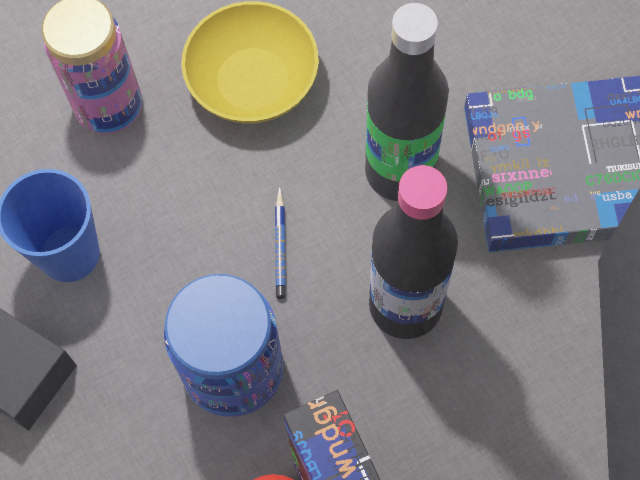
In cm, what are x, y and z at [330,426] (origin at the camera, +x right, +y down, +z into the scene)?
(0.7, 11.8, 74.3)

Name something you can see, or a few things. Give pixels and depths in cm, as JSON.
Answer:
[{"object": "bottle", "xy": [412, 257], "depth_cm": 79.3}, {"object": "jar", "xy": [224, 344], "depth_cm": 81.7}]

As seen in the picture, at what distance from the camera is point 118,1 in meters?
1.063

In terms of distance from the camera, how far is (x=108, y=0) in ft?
3.490

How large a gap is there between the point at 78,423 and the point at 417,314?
28.0 cm

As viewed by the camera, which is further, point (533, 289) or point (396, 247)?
point (533, 289)

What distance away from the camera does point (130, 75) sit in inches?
37.96

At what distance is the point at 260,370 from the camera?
83.4 centimetres

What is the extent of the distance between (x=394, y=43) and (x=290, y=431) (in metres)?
0.268

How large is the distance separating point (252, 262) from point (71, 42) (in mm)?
228

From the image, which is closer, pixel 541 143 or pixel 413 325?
pixel 413 325

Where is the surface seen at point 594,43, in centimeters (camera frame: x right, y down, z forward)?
(24.3, -17.4, 103.6)

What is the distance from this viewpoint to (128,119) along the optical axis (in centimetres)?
100.1

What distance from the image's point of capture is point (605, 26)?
3.420 feet

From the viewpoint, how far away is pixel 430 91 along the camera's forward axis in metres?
0.838

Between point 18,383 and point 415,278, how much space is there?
0.316 m

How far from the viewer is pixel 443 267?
2.660 feet

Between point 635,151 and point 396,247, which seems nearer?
point 396,247
